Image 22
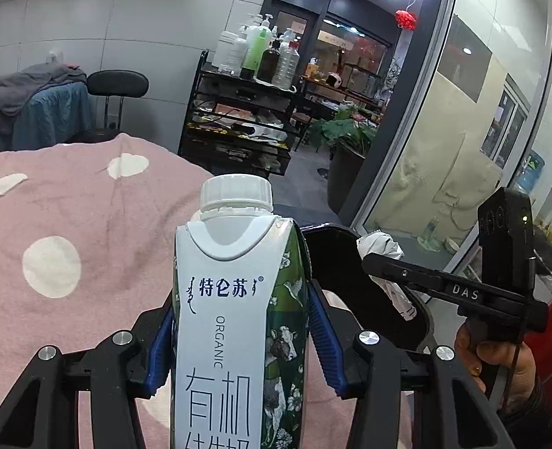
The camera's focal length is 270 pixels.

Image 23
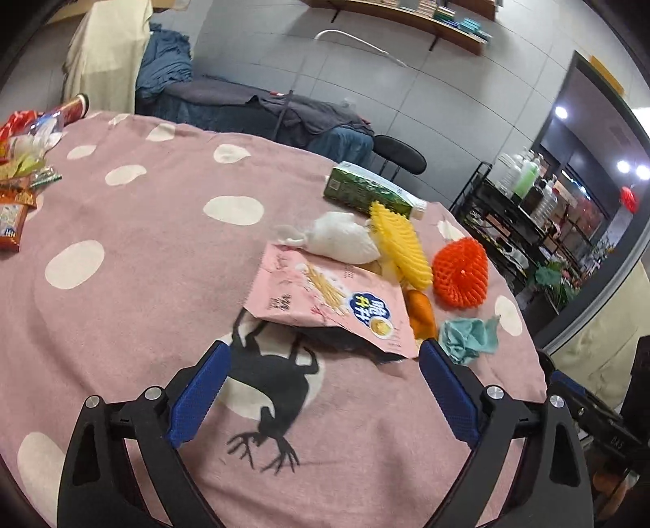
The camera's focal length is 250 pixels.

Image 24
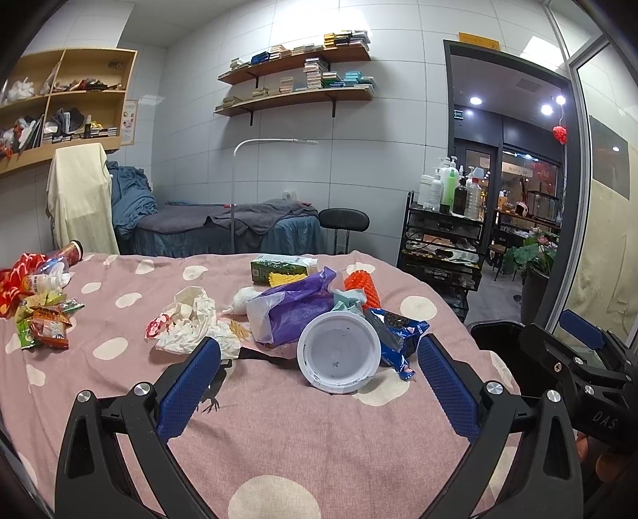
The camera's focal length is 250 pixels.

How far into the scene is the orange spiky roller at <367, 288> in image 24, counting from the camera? ~37.5 cm.
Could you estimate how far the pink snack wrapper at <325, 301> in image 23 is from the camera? ~16.5 cm.
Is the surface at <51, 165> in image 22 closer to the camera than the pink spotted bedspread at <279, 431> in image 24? No.
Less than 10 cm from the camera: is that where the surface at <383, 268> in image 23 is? No.
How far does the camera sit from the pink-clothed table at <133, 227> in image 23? ~19.4 cm.
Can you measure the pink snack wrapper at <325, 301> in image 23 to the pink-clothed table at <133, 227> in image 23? ~20.6 cm.
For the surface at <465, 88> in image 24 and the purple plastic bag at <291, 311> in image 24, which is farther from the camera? The surface at <465, 88> in image 24.
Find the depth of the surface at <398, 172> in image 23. ~131.2 cm.
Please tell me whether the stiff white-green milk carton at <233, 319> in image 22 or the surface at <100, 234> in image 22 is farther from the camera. The surface at <100, 234> in image 22.
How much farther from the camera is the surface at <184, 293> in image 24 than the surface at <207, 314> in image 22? 25.9 cm.
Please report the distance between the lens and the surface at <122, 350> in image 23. ~11.1 cm.
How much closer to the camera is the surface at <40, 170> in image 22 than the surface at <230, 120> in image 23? 58.4 cm.
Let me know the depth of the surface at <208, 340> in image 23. ~13.9 cm.
